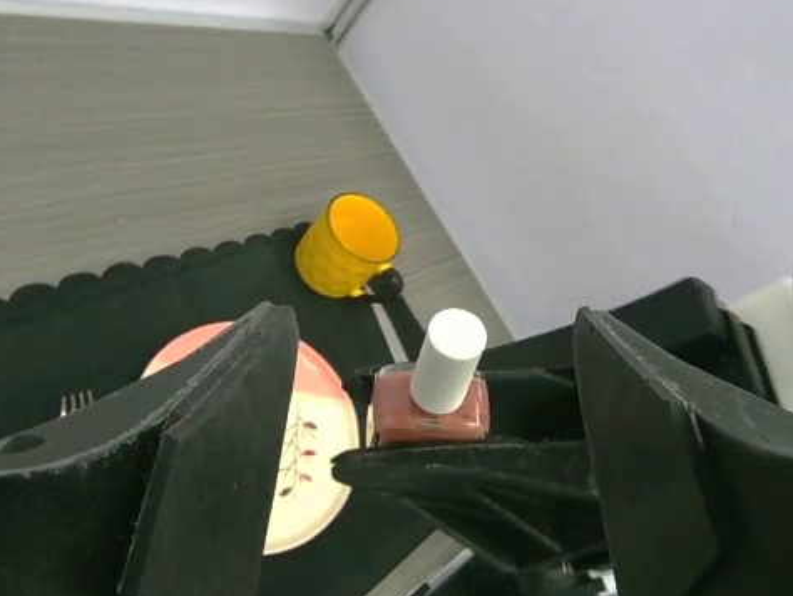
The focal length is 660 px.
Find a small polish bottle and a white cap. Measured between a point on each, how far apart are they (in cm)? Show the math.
Small polish bottle: at (432, 399), depth ≈ 18.6 cm
White cap: at (454, 345), depth ≈ 17.1 cm
Gap across the image ≈ 1.8 cm
Depth gap = 18.6 − 17.1 = 1.5 cm
Distance = √(gap across the image² + depth gap²) = √(1.8² + 1.5²) = 2.3 cm
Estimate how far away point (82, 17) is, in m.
0.74
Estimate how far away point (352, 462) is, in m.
0.20
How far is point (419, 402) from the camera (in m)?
0.19
